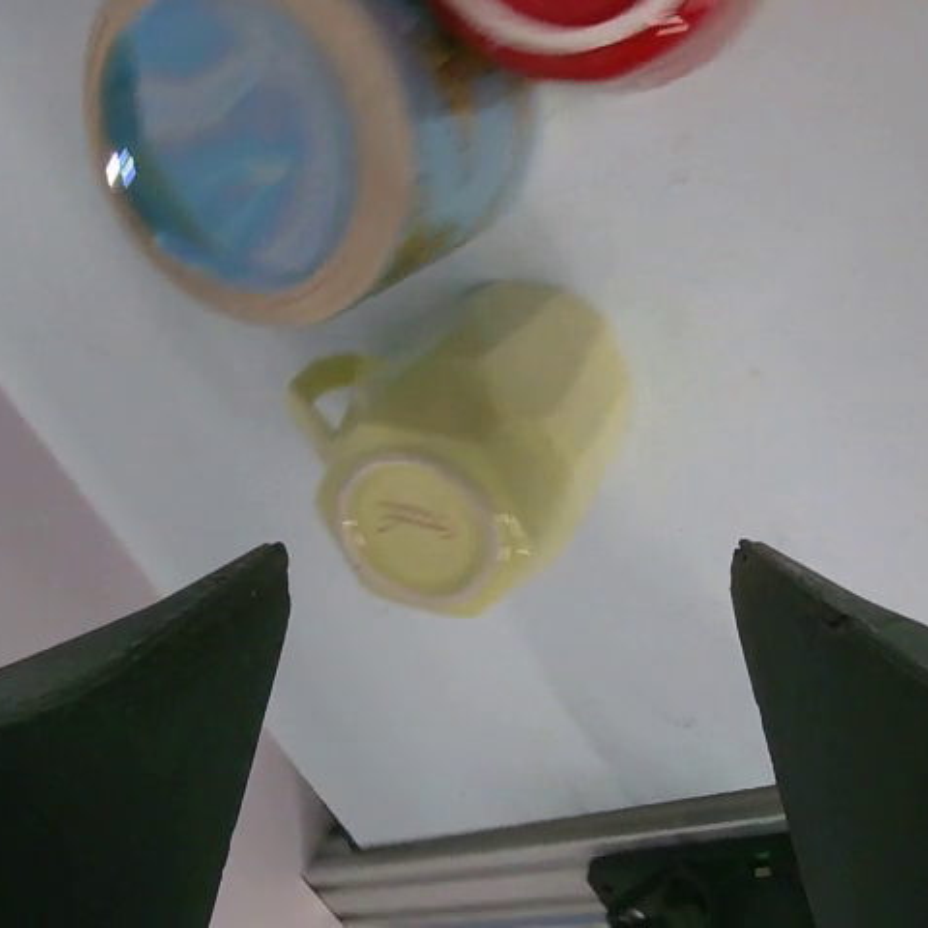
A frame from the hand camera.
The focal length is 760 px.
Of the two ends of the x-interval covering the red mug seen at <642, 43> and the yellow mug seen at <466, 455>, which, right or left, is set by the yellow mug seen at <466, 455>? Left
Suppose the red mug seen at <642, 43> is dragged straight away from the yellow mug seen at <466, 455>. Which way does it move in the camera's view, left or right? Right
